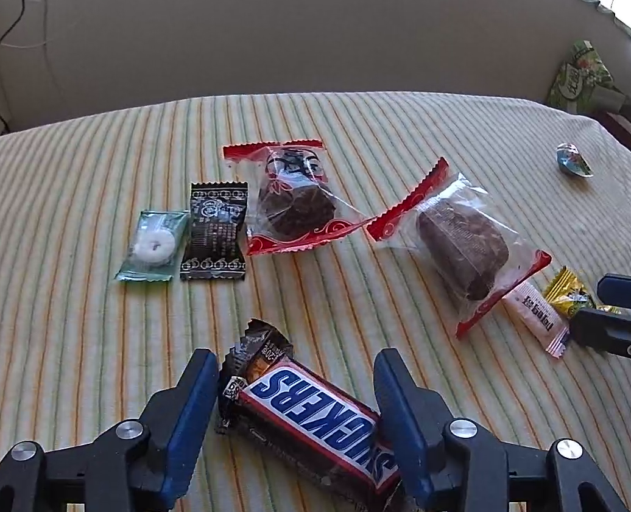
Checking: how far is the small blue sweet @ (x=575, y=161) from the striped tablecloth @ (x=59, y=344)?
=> 35.9 centimeters
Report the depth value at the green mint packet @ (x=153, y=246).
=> 15.5 centimeters
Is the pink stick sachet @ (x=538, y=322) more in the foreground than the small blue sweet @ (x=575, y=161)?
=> yes
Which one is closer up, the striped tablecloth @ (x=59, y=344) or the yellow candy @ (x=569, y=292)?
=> the striped tablecloth
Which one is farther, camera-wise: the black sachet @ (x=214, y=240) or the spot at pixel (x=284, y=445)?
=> the black sachet @ (x=214, y=240)
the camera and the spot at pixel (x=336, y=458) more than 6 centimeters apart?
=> yes
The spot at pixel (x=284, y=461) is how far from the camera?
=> 10.9 centimeters
